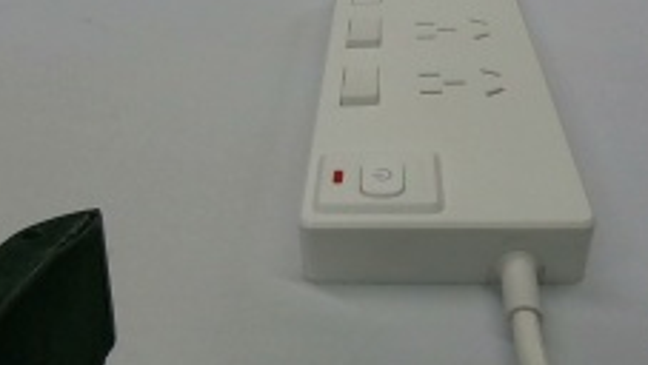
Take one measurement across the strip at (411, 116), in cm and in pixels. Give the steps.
Physical size ≈ 8.3 cm
Endpoints: (318, 116), (558, 116)
Apparent size = 558 - 318 = 240 px
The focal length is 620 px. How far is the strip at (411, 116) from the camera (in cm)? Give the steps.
Depth = focal length * physical size / apparent size = 620 * 8.3 / 240 = 21.4 cm
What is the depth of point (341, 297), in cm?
18.9
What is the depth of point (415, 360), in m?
0.171
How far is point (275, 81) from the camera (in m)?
0.292
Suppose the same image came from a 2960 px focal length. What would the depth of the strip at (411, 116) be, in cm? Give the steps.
Depth = focal length * physical size / apparent size = 2960 * 8.3 / 240 = 102.4 cm
